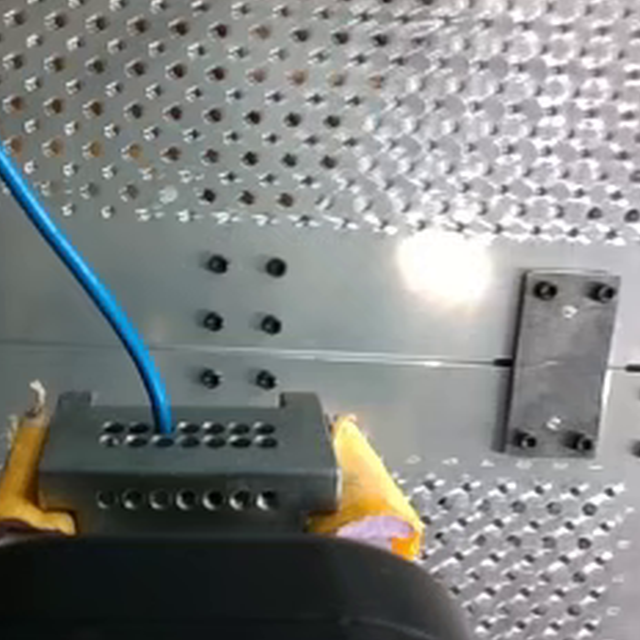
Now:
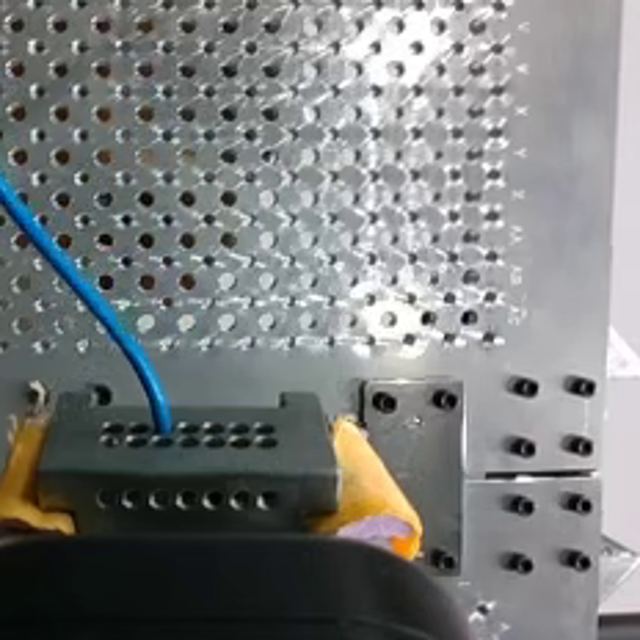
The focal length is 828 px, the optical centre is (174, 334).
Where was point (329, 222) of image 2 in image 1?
[509, 113]
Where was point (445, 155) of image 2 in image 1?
[627, 55]
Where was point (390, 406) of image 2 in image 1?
[550, 294]
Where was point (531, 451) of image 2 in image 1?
out of view
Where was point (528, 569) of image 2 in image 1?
out of view
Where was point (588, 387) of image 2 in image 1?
out of view
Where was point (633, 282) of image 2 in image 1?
out of view
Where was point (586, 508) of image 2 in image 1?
out of view
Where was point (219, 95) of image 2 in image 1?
out of view
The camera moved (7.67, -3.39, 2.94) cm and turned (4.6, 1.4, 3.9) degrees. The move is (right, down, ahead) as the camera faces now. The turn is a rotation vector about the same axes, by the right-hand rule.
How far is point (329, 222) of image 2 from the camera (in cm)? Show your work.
In image 1: (509, 113)
Lens distortion: small
With the camera's turn undone = (509, 113) rotated by (-4.6, -1.4, -3.9) degrees = (467, 164)
Parallax in x = 467 - 329 = 138 px
Pixels from centre = 467 - 174 = 293 px
Depth = (focal length * move right - pixels from centre * move ahead) / parallax = (828 * 7.67 - 293 * 2.94) / 138 = (6350.76 - 861.42) / 138 = 5489.34 / 138 = 39.8 cm
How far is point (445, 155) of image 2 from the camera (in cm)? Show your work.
In image 1: (627, 55)
Lens distortion: small
With the camera's turn undone = (627, 55) rotated by (-4.6, -1.4, -3.9) degrees = (573, 102)
Parallax in x = 573 - 445 = 128 px
Pixels from centre = 573 - 174 = 399 px
Depth = (focal length * move right - pixels from centre * move ahead) / parallax = (828 * 7.67 - 399 * 2.94) / 128 = (6350.76 - 1173.06) / 128 = 5177.7 / 128 = 40.5 cm
